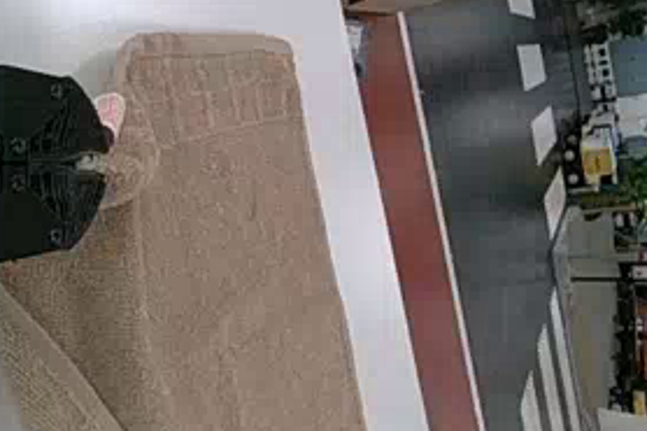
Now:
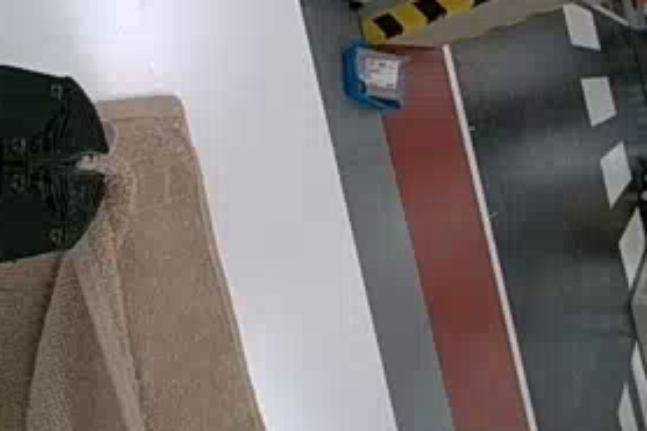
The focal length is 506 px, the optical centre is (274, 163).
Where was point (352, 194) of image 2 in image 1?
hidden
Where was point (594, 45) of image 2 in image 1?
[529, 13]
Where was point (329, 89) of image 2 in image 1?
hidden
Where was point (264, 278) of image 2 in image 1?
[326, 219]
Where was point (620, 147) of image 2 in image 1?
[548, 111]
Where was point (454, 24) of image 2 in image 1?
out of view
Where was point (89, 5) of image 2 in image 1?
out of view
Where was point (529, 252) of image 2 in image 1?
[469, 208]
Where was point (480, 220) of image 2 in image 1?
[428, 178]
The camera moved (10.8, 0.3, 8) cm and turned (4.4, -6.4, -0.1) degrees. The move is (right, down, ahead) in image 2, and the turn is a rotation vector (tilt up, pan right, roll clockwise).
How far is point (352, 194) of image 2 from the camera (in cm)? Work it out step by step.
Match in image 1: hidden, so can't triangulate
Estimated depth ≈ 189.1 cm
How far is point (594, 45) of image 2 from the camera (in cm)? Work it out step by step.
Match in image 1: (529, 13)
Lens distortion: small
Corrected for the turn = (529, 13) rotated by (-4.4, 6.4, 0.1) degrees = (598, 47)
Disparity in x = 598 - 594 = 4 px, too small to triangulate
Estimated depth ≈ 670.8 cm
